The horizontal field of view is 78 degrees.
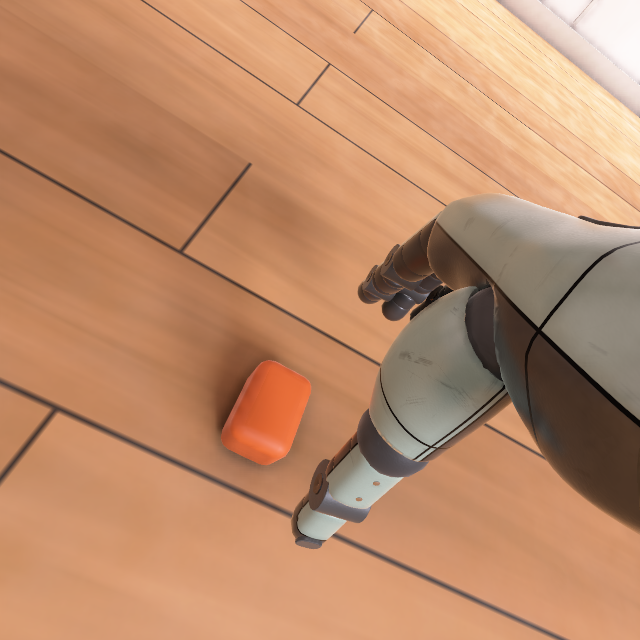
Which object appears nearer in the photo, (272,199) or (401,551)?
(401,551)

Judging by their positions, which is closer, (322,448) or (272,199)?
(322,448)

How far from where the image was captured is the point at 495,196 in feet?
0.382

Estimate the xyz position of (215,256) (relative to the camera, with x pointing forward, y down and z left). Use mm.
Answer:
(280, -45, 74)

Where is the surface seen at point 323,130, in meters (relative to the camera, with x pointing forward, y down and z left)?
(0.412, -0.197, -0.004)

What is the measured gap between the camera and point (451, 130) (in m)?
0.546

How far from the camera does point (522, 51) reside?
0.906 meters

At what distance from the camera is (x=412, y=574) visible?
0.236 meters

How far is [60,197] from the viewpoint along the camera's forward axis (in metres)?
0.250

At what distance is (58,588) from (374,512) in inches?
6.43

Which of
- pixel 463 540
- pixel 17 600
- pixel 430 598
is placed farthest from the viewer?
pixel 463 540

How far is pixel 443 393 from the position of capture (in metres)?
0.089

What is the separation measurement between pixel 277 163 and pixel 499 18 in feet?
3.166

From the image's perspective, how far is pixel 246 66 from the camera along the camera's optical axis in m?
0.405

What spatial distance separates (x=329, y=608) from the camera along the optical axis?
0.683 feet

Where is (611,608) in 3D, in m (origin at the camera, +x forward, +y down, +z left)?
(0.287, 0.210, -0.212)

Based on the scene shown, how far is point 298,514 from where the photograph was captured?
0.469ft

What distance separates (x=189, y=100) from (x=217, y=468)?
306 mm

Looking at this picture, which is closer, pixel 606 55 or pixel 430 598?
pixel 430 598

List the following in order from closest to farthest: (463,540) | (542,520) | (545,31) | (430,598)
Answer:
(430,598)
(463,540)
(542,520)
(545,31)

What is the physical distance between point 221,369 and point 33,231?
0.137 metres

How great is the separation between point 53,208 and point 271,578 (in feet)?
0.819

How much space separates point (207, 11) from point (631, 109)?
4.091 ft
